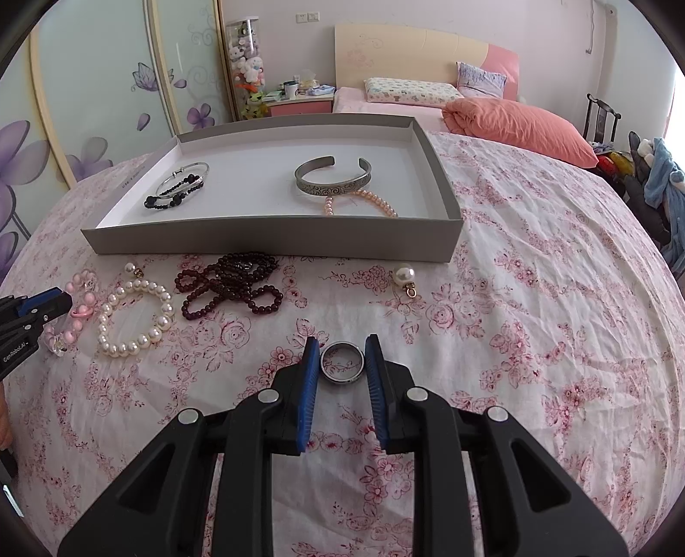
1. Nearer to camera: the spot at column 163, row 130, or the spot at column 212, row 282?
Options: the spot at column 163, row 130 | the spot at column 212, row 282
the spot at column 212, row 282
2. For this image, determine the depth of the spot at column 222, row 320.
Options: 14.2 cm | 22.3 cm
14.2 cm
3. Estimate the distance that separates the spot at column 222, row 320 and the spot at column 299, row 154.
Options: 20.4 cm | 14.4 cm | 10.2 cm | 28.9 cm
20.4 cm
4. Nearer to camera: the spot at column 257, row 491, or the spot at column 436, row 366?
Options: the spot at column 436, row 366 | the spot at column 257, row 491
the spot at column 257, row 491
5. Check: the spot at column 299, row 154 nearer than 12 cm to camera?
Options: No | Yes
No
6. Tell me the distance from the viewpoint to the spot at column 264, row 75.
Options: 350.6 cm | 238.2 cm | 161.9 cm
161.9 cm
